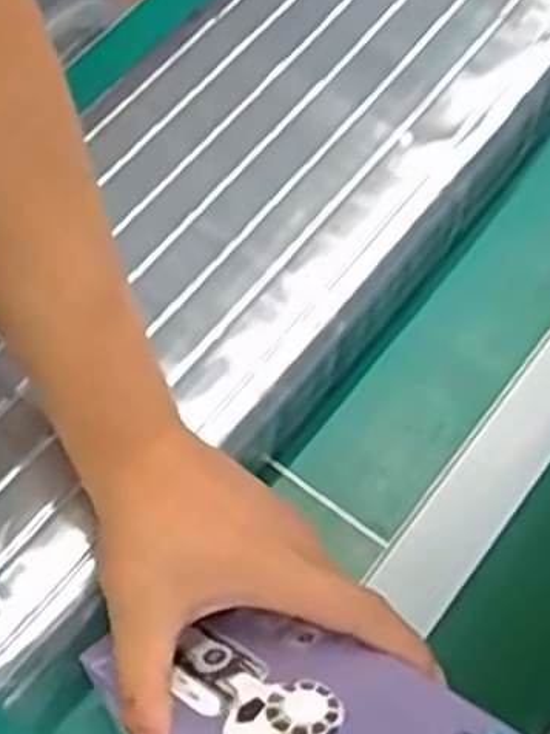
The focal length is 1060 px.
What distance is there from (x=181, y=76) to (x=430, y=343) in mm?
206

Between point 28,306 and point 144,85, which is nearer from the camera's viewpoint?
point 28,306

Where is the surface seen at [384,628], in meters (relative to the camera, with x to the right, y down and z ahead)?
(0.041, 0.098, 0.400)

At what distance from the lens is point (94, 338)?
40.3 centimetres

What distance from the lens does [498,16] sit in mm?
595

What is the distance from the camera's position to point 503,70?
57.9 centimetres

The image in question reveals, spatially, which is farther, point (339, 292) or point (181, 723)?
point (339, 292)

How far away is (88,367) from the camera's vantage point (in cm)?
40.5

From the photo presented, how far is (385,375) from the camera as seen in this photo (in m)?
0.602

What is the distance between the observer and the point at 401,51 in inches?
23.03

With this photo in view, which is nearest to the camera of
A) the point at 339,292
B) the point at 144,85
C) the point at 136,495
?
the point at 136,495

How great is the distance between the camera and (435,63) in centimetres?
58.1

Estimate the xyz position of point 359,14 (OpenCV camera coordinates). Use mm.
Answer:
(47, -196, 590)

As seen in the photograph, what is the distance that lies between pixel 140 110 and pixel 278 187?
0.090 metres

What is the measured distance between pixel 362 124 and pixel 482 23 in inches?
3.93

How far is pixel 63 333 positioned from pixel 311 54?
26.4 cm

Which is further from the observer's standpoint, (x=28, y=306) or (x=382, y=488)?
(x=382, y=488)

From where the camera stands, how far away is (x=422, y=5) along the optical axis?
60.6 cm

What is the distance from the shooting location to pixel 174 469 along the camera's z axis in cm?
41.6

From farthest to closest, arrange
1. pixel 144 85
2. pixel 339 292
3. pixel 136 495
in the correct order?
1. pixel 144 85
2. pixel 339 292
3. pixel 136 495

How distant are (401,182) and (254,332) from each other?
0.115 m

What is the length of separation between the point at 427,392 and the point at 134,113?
0.730 feet

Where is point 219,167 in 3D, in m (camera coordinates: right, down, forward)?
(-0.029, -0.104, 0.548)
